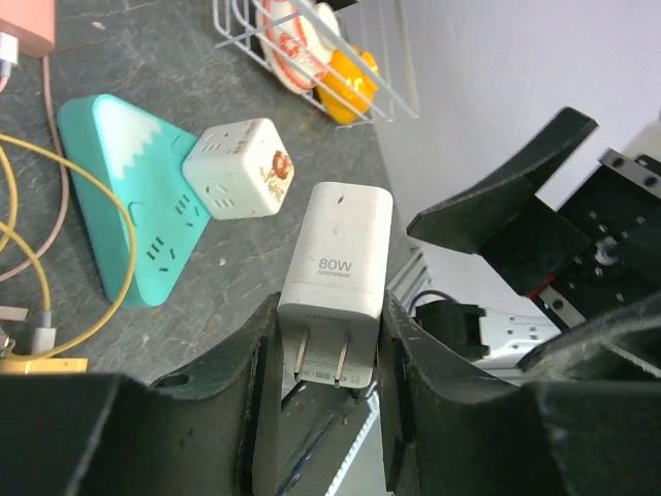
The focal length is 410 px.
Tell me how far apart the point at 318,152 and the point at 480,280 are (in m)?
0.450

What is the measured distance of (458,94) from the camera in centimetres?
70.3

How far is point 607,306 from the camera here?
0.217 meters

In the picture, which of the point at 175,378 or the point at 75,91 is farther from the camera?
the point at 75,91

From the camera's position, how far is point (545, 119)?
65.8cm

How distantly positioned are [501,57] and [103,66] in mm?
601

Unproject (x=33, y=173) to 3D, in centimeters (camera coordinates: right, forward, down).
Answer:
(-18.5, 24.4, -4.7)

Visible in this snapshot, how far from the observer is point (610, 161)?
0.223m

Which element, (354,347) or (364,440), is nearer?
(354,347)

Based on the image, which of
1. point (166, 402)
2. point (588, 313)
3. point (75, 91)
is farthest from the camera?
point (75, 91)

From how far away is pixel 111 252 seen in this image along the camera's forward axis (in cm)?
25.2

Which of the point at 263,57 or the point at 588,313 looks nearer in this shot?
the point at 588,313

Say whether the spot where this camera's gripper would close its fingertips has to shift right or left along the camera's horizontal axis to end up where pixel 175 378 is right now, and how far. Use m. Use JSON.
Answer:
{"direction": "left", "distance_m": 0.027}

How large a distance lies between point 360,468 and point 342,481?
4.7 cm

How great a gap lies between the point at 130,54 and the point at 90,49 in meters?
0.034

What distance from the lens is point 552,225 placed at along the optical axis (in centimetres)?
23.6

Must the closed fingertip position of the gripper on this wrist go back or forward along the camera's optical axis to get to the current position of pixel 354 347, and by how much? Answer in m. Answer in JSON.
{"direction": "back", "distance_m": 0.020}

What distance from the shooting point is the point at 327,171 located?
1.836 ft

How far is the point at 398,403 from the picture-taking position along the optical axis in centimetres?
9.1

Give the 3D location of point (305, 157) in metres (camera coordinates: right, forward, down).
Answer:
(-0.040, 0.516, -0.117)

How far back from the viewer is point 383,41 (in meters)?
0.719

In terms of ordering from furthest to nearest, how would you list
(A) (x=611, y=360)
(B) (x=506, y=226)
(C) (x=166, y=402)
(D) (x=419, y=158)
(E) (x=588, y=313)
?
(D) (x=419, y=158), (B) (x=506, y=226), (E) (x=588, y=313), (A) (x=611, y=360), (C) (x=166, y=402)

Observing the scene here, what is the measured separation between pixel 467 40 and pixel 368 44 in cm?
17.5

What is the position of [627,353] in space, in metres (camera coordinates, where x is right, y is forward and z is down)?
(0.123, 0.170, 0.044)

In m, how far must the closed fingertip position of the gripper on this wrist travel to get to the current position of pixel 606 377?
0.142

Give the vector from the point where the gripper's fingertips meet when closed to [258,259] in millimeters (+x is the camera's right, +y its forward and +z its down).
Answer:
(-76, 256, -8)

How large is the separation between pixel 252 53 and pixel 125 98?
6.36 inches
